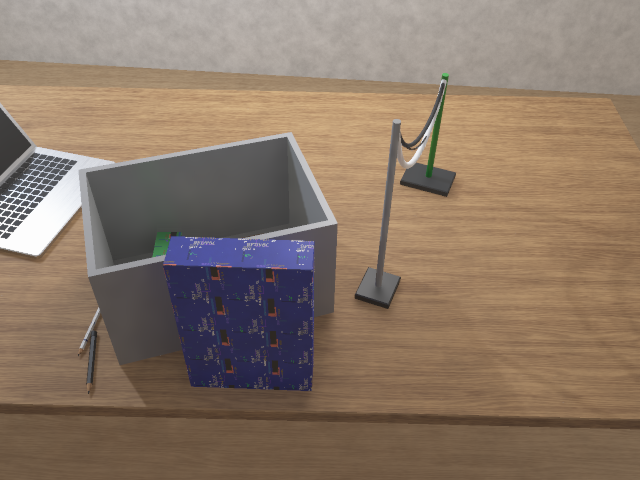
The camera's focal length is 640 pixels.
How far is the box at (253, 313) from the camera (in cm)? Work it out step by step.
Physical span: about 19.8 cm
Edges: (174, 311), (313, 316)
Apparent span = sqrt((313 - 174)^2 + (316 - 311)^2) = 139 px
Depth = focal length * physical span / apparent span = 640 * 19.8 / 139 = 91.2 cm
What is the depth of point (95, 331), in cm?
111.3
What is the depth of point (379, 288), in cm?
118.4
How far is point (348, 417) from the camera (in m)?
1.025
